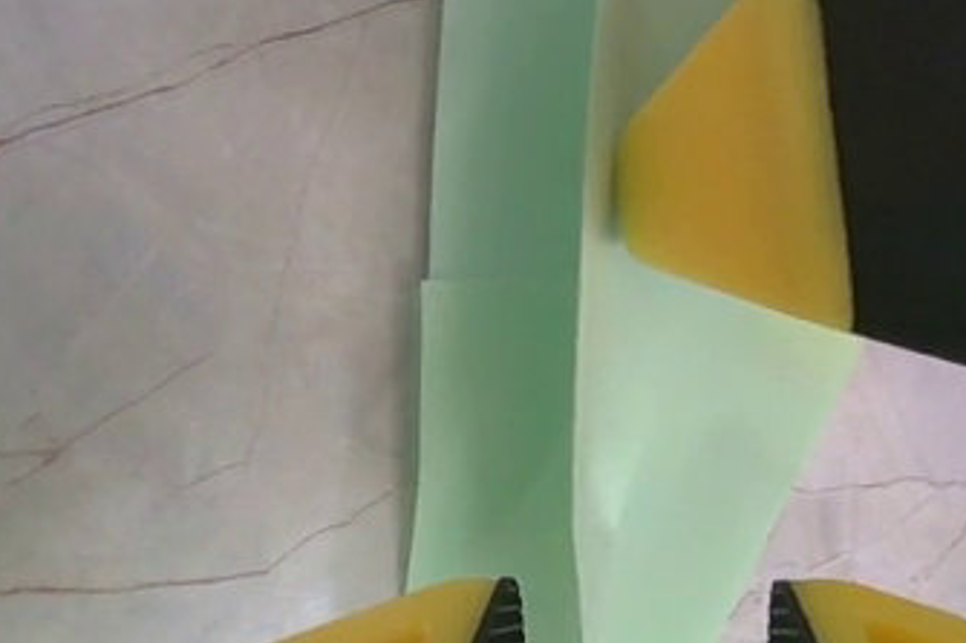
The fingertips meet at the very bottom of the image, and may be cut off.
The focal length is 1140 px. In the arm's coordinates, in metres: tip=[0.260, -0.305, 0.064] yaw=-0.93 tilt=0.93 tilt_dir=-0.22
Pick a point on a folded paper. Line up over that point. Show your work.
Folded paper: pixel (523, 90)
Where the gripper would land: (343, 557)
Error right in the picture ≈ 0.023 m
Error up in the picture ≈ 0.055 m
Picture right, in the arm's axes = (cos(yaw), sin(yaw)) = (cos(-0.93), sin(-0.93)) = (0.598, -0.802)
Picture up, in the arm's axes = (-sin(yaw), cos(yaw)) = (0.802, 0.598)
Move = error right · picture right + error up · picture up = 0.023 · (0.598, -0.802) + 0.055 · (0.802, 0.598) = (0.058, 0.014) m
Goal = tip + move = (0.260, -0.305) + (0.058, 0.014) = (0.318, -0.291) m
Distance to move = √(0.058² + 0.014²) = 0.060 m
Lined up before the move (within 0.02 m)? 0.060 ≥ 0.02, so no
